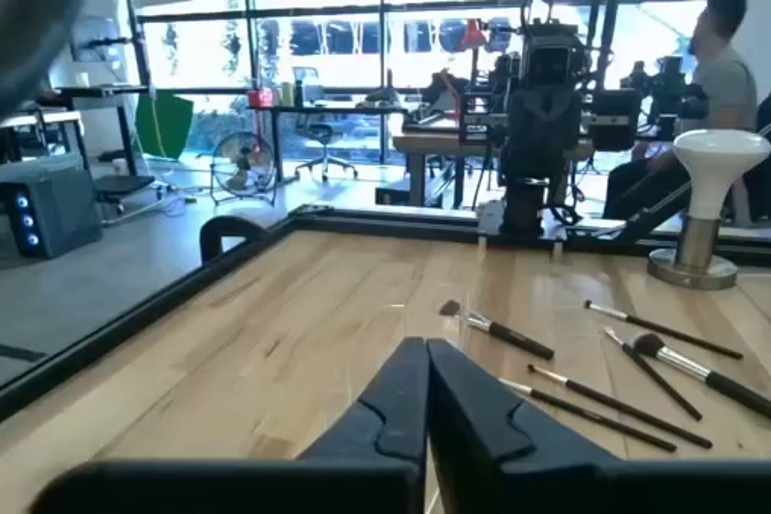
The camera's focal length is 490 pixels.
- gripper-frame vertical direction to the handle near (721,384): down
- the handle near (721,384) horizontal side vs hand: right
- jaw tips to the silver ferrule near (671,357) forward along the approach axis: 28.7 cm
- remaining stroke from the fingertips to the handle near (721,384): 24.3 cm
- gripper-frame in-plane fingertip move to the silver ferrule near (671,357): 24.4 cm right / 15.8 cm down
